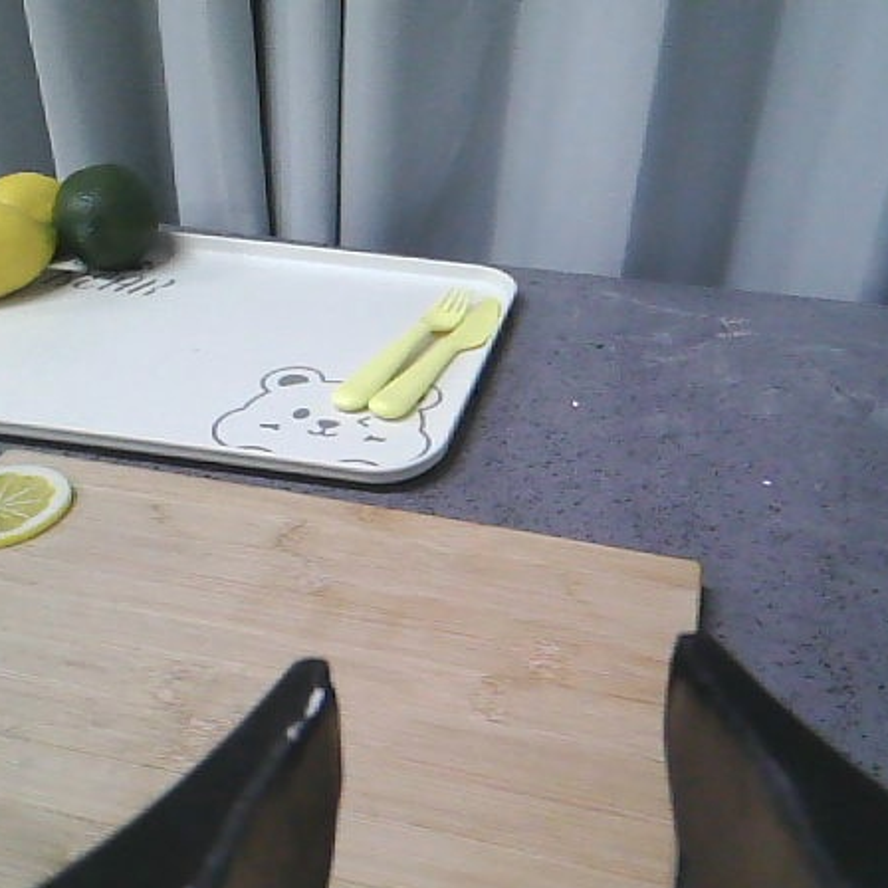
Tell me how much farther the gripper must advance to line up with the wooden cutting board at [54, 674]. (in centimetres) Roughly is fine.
Approximately 20 cm.
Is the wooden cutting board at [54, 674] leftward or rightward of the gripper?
Left.
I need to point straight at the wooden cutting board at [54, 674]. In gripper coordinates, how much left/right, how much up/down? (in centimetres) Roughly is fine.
Left by 16 cm, down by 12 cm.
